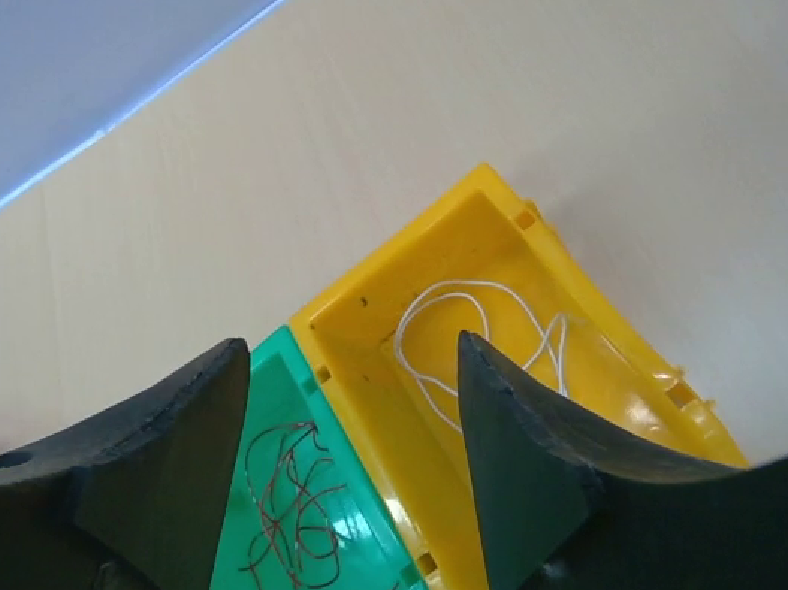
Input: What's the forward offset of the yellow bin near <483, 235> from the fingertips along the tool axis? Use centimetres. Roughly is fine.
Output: About 11 centimetres.
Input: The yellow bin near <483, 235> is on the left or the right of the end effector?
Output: Right, judging by the image.
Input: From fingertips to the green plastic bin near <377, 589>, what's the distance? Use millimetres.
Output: About 212 millimetres.
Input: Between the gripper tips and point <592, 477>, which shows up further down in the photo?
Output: Point <592, 477> is further down in the photo.
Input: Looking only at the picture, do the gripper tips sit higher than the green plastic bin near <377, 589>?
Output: Yes.
